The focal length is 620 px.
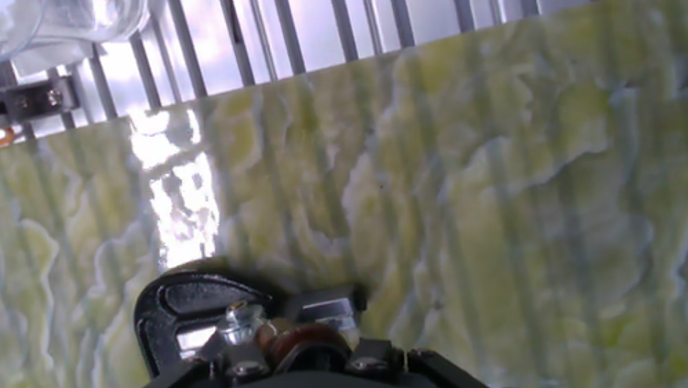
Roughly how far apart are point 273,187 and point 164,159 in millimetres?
92

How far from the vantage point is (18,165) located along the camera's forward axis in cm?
51.9

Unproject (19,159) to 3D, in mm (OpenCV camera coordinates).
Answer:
(-274, -29, 517)

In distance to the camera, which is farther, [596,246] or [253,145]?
[253,145]

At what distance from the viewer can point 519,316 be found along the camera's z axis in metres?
0.46

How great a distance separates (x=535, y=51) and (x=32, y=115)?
1.245 feet

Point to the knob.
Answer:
[304,338]

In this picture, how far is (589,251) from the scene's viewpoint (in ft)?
1.43

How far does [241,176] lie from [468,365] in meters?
0.22

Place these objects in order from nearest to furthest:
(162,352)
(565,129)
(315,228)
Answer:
(565,129) < (315,228) < (162,352)

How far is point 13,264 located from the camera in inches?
21.47

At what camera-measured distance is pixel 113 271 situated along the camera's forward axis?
0.52 meters

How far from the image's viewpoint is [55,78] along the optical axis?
48.7 cm

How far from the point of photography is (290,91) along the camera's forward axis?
0.45 m

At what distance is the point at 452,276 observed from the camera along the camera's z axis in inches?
18.16

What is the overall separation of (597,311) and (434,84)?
7.62 inches

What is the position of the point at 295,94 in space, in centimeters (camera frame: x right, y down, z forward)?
(-3.5, -7.3, 45.2)

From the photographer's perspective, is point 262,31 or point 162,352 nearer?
point 262,31
